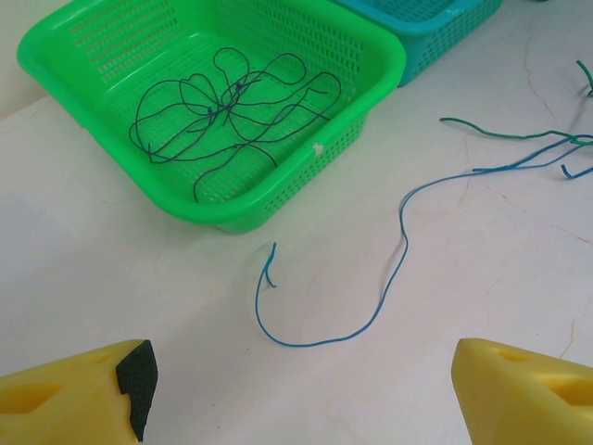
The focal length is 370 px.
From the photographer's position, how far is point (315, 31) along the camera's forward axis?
15.22 inches

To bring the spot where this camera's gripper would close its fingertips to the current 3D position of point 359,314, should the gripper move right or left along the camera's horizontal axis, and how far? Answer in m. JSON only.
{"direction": "right", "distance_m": 0.051}

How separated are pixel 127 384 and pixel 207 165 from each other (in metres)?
0.337

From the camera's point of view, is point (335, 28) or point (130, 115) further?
point (130, 115)

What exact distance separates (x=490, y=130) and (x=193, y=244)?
0.335 metres

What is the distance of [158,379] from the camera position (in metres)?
0.300

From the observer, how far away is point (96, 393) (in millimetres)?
70

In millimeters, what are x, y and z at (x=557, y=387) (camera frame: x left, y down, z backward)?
(-51, 32, -71)

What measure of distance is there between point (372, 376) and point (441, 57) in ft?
1.270

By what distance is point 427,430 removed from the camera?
0.264 metres

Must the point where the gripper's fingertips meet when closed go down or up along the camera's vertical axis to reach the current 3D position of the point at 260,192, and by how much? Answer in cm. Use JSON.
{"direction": "up", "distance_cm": 5.6}

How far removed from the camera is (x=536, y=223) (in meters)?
0.333

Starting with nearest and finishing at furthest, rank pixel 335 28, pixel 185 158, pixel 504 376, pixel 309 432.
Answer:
pixel 504 376 < pixel 309 432 < pixel 335 28 < pixel 185 158

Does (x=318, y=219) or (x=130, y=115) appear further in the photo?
(x=130, y=115)

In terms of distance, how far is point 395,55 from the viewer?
32.1 cm

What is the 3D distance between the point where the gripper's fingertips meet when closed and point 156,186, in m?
0.221

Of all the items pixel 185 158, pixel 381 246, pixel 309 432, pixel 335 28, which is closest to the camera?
pixel 309 432

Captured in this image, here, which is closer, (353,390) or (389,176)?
(353,390)

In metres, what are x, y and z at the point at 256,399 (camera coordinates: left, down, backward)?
(0.032, 0.140, -0.286)

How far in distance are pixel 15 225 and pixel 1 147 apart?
132 millimetres

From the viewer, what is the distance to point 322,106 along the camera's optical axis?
419mm

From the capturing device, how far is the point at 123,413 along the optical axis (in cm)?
8.0

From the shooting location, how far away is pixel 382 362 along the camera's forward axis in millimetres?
289

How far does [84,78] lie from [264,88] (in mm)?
219

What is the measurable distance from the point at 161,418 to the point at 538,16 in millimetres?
626

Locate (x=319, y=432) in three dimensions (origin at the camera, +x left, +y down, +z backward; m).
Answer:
(-0.017, 0.157, -0.270)

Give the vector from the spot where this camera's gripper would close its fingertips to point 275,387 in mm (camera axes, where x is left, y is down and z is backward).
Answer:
(19, 97, -195)
